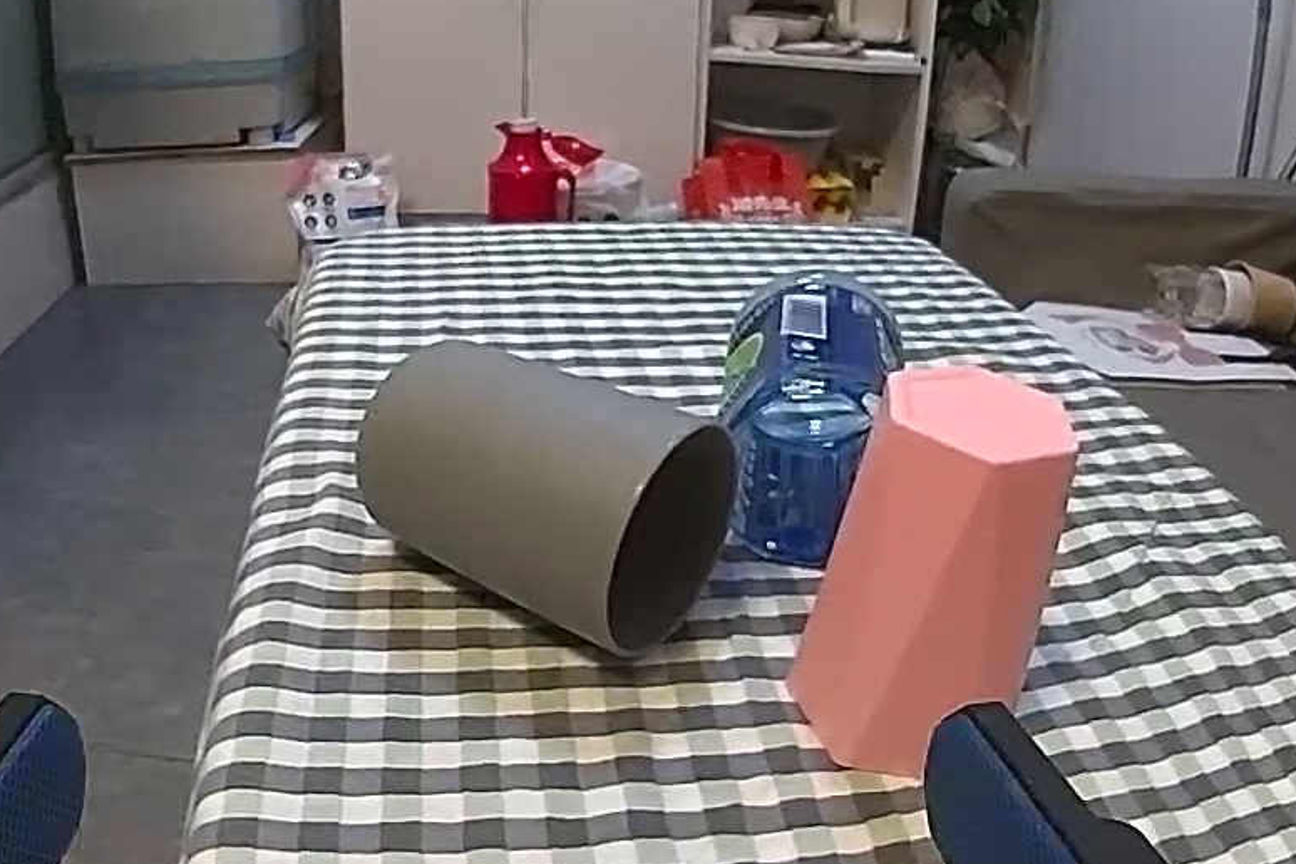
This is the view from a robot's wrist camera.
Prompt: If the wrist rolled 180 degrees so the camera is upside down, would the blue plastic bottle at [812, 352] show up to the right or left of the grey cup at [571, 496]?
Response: left

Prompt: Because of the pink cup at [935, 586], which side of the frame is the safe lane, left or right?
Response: left

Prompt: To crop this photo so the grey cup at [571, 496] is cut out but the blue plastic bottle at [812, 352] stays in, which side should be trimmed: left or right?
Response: left

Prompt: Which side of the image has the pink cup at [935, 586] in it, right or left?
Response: right

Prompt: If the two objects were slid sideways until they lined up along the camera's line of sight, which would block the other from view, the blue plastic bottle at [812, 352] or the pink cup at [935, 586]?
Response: the pink cup

